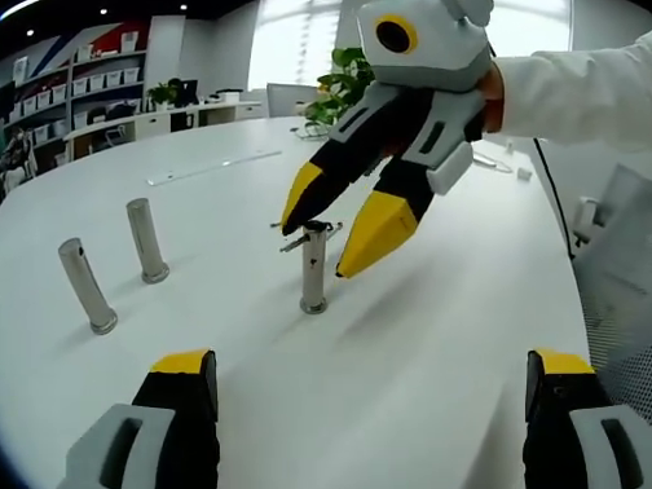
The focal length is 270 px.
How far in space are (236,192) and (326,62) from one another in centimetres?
306.5

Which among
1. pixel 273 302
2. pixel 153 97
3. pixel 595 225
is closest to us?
pixel 273 302

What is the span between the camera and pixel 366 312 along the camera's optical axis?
188 millimetres

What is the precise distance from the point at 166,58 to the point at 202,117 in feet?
6.22

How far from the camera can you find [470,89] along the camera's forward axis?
0.422 feet

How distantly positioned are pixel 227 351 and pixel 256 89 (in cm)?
412.9

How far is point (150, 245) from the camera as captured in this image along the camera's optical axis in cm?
18.3

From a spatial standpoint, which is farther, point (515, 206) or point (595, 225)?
point (595, 225)

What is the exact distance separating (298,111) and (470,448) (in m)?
1.75

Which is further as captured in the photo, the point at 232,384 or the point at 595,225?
the point at 595,225

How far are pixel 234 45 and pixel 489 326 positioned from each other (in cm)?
501.7

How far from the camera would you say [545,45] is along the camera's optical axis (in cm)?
122.1

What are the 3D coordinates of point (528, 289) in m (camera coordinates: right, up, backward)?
(0.193, -0.046, -0.210)

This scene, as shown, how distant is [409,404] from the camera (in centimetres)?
12.6

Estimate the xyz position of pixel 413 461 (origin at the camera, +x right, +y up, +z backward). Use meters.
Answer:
(0.037, -0.105, -0.096)

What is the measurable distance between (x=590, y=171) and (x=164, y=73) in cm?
597.6

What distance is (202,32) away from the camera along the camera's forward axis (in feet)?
12.09

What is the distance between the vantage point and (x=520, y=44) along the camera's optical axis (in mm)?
1361

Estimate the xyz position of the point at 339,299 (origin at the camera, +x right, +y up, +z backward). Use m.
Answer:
(0.010, -0.040, -0.199)

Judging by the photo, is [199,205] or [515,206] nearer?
[199,205]

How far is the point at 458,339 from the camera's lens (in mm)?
165

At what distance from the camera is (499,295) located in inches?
7.99

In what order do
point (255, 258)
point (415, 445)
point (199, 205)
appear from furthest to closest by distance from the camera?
point (199, 205), point (255, 258), point (415, 445)
